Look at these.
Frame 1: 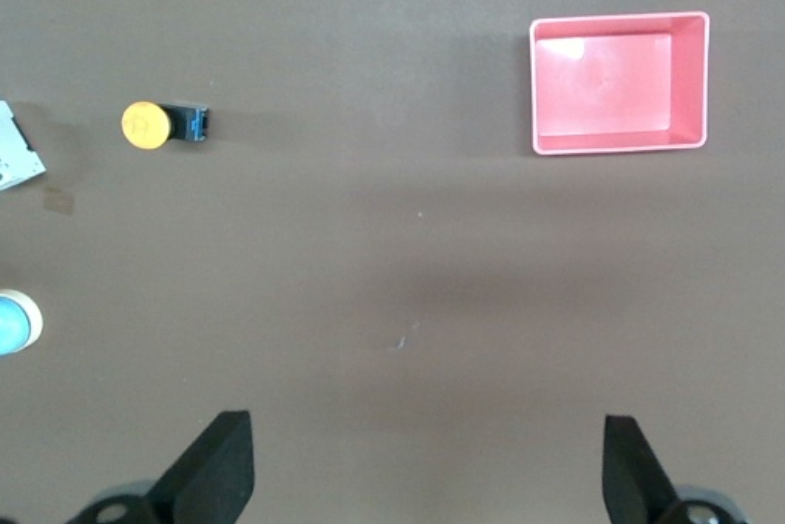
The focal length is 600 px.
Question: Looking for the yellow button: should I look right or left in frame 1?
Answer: Left.

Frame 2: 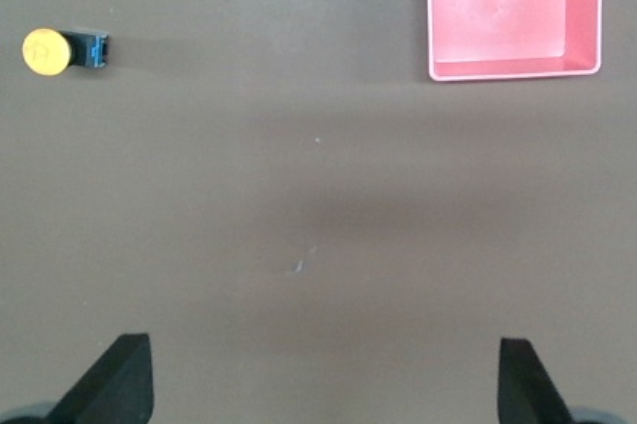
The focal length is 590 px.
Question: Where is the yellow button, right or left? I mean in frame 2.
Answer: Left.

